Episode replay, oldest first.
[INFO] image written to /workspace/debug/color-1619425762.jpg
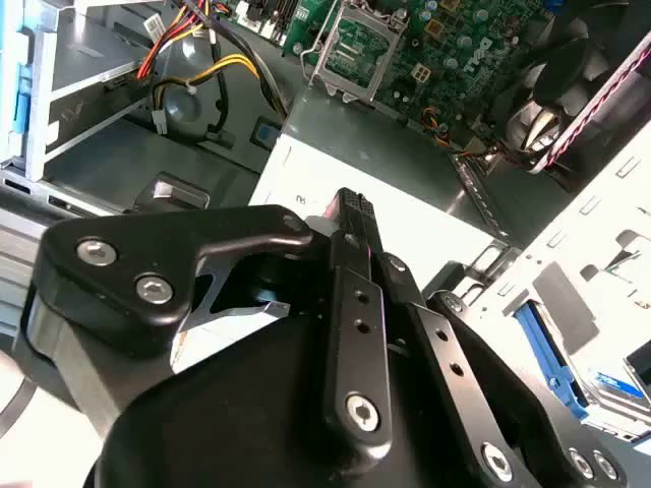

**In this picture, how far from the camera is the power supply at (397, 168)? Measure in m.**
0.235 metres

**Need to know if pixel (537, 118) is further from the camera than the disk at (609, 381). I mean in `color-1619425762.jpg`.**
nope

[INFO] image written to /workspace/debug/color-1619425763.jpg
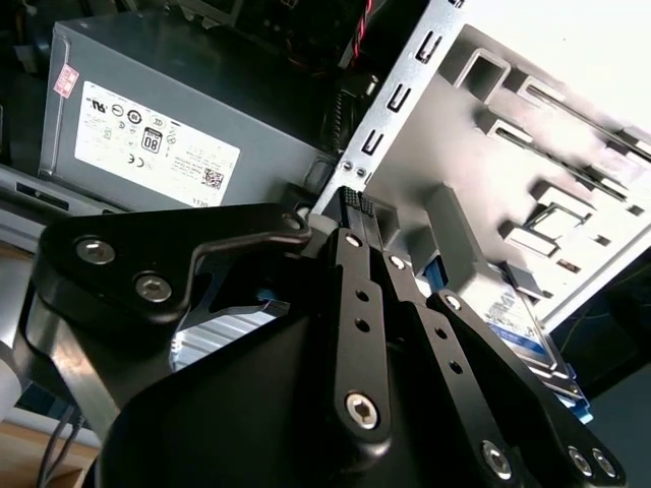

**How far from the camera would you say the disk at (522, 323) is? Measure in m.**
0.342 metres

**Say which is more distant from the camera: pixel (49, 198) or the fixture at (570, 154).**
the fixture at (570, 154)

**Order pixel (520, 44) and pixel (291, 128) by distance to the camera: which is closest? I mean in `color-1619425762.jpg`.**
pixel (291, 128)

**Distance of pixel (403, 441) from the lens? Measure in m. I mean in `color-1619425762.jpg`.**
0.072 metres

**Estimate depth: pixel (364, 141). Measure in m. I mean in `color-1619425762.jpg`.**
0.247 metres

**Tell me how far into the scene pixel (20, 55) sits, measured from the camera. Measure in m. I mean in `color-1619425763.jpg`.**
0.308 metres

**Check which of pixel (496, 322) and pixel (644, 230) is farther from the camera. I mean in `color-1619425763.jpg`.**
pixel (644, 230)

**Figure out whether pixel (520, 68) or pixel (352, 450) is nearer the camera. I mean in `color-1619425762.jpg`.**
pixel (352, 450)

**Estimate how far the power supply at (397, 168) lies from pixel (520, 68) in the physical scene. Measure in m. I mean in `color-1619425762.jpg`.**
0.111 metres

